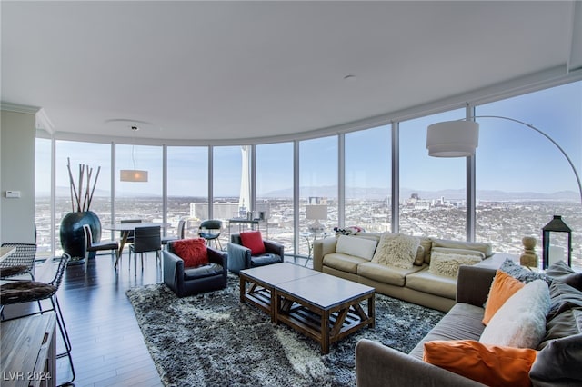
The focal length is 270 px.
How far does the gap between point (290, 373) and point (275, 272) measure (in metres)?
1.42

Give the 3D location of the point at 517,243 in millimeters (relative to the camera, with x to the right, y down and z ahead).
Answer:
(2962, 659, 3570)

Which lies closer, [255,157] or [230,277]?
[230,277]

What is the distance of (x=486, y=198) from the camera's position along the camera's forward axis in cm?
379

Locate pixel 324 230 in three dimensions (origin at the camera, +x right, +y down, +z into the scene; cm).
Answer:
(69, 76, 567)

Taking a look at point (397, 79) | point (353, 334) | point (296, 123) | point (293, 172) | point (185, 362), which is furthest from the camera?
point (293, 172)

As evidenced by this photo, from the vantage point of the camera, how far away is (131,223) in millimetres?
5836

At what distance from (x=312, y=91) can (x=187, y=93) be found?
1.72 metres

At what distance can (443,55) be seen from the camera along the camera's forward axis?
9.08ft

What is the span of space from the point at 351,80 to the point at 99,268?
554cm

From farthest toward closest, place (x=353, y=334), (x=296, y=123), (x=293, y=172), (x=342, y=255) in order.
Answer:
(x=293, y=172) → (x=296, y=123) → (x=342, y=255) → (x=353, y=334)

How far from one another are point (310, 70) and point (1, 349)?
3.23 meters

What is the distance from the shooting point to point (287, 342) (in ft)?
8.59

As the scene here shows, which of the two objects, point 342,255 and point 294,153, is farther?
point 294,153

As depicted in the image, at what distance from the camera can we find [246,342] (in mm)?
2600

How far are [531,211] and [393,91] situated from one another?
231 centimetres

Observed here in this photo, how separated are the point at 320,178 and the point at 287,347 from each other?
13.1 feet

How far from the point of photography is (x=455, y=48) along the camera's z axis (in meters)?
2.62

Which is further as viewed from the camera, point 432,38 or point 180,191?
point 180,191

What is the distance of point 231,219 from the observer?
6.50 meters

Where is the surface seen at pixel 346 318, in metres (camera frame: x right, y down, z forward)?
(0.60, 1.35, 2.95)

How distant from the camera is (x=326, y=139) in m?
6.00

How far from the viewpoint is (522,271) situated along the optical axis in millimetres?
2180
